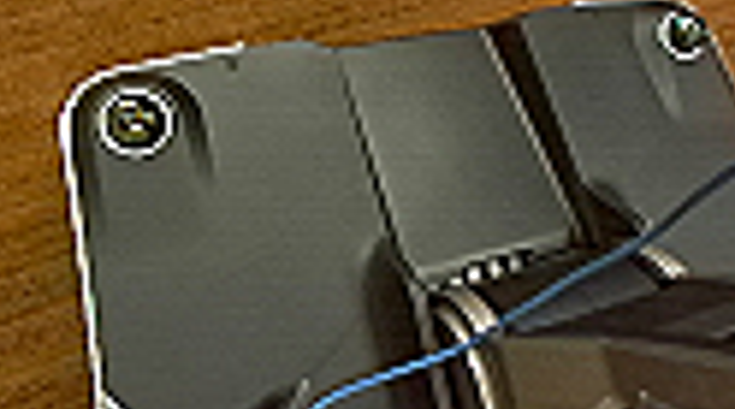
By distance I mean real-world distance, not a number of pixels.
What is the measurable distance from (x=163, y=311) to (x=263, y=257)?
0.080 m

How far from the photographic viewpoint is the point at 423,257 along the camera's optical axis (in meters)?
0.458

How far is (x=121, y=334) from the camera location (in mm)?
394

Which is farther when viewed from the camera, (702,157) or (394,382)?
(702,157)

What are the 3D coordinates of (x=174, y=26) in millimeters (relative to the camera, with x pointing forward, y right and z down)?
(736, -264, -245)

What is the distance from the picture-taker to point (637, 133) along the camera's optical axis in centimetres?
51.7

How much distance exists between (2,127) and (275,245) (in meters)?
0.430

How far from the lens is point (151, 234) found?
1.345 ft

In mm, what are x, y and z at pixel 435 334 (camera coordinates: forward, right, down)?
(369, 47, 88)

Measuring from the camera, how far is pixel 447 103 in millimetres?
522

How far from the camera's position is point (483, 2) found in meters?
0.792

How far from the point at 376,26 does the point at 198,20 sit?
246 mm

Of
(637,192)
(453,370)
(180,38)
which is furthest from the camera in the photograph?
(180,38)

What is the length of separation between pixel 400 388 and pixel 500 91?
0.998ft

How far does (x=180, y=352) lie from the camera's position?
0.396 metres

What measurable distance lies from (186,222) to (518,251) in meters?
0.281

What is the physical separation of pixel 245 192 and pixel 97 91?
137 mm

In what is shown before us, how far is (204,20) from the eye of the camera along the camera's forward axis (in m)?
0.738

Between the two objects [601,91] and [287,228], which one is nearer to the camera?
[287,228]

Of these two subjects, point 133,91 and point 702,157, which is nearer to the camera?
point 133,91

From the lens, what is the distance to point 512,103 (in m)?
0.533

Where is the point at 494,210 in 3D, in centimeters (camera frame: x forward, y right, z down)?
(48.8, 11.7, 0.5)

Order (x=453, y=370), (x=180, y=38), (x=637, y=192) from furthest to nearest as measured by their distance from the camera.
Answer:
(x=180, y=38)
(x=637, y=192)
(x=453, y=370)
